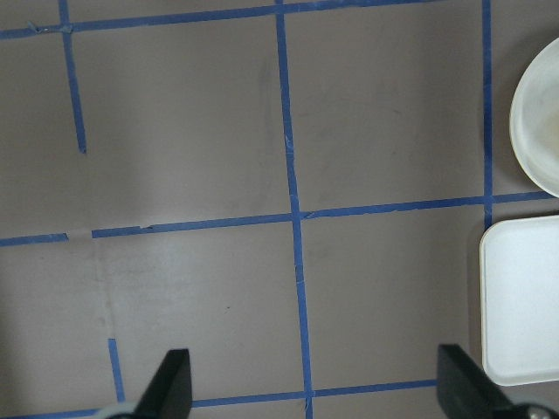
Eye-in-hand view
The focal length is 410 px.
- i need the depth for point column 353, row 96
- 47.9 centimetres
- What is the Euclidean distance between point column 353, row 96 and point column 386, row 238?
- 17.9 centimetres
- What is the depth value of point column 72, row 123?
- 47.9 centimetres
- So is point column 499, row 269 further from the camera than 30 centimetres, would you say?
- yes
